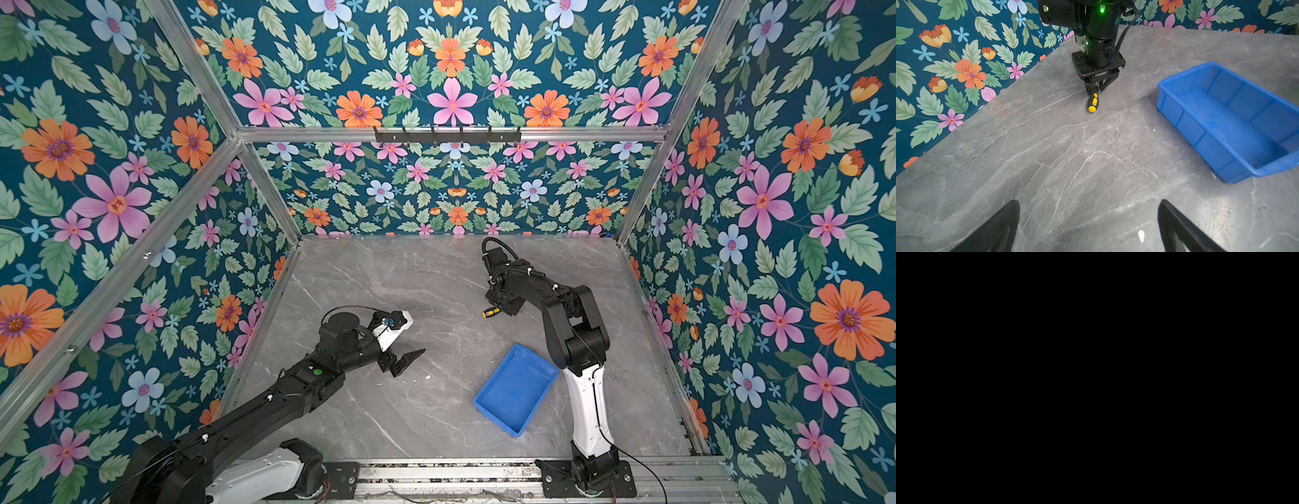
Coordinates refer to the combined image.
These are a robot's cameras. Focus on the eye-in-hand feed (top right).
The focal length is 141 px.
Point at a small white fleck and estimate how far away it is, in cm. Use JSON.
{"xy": [1140, 235], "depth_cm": 20.0}
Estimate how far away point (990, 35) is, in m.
0.430
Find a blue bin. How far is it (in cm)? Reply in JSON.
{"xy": [1230, 118], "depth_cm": 28.0}
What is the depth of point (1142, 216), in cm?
21.3
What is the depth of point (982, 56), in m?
0.432
